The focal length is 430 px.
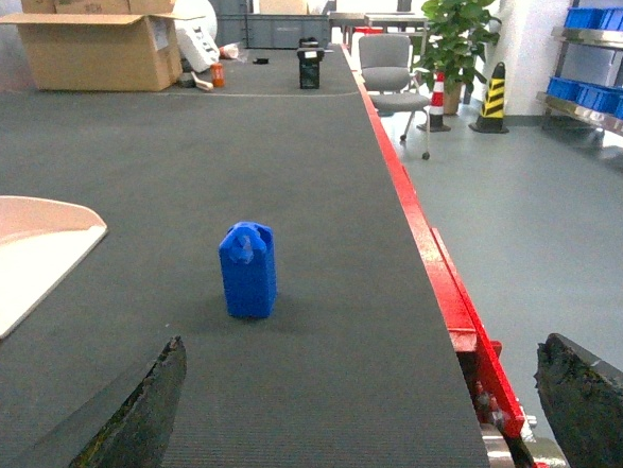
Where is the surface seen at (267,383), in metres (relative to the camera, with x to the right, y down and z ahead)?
(-0.038, 0.132, 0.372)

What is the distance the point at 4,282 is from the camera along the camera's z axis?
1.648ft

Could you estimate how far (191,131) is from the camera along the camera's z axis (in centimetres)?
111.6

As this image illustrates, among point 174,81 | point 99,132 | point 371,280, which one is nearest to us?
point 371,280

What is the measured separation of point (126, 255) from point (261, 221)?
19.6cm

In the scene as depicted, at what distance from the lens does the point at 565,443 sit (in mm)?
86

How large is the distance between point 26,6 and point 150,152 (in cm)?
103.3

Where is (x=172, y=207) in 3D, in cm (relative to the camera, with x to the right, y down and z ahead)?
(-22.7, -4.3, 70.2)

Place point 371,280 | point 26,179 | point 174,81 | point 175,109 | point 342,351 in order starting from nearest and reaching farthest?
point 342,351, point 371,280, point 26,179, point 175,109, point 174,81

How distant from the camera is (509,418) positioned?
0.349 meters

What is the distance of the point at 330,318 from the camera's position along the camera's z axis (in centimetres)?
44.6

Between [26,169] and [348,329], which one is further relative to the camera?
[26,169]

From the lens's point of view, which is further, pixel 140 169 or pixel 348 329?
pixel 140 169

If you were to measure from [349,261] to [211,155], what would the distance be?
20.43 inches

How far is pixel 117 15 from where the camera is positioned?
4.814ft

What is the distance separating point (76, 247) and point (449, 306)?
478 millimetres

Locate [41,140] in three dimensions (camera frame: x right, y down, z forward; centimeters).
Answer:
(-64.6, -22.4, 103.4)

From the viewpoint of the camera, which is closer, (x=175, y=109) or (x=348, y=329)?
(x=348, y=329)

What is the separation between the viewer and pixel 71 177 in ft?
2.694

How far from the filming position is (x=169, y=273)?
1.727ft

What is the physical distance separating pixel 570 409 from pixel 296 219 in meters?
0.587

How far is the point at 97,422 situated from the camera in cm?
6.9

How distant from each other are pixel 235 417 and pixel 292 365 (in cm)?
7.0
